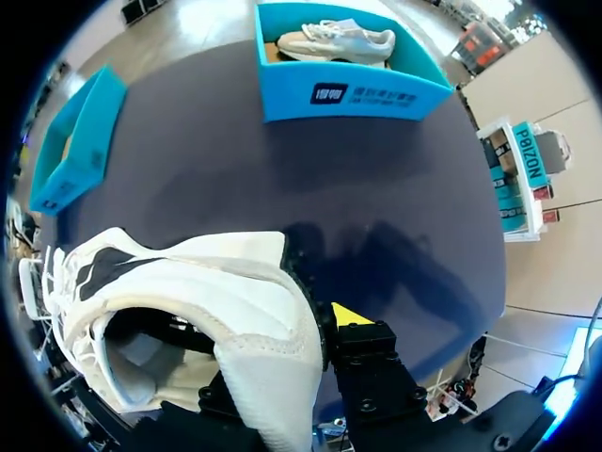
Using depth, how far is the point at (x=465, y=325) from the point at (x=277, y=186)?

about 578 mm

Give the depth of the point at (x=408, y=311) relative to the camera.

about 342 mm

Tell me if the point at (x=465, y=325) is beyond 200 mm from the camera.

yes

What's the distance to the point at (x=173, y=186) from the camera position?

about 282 mm

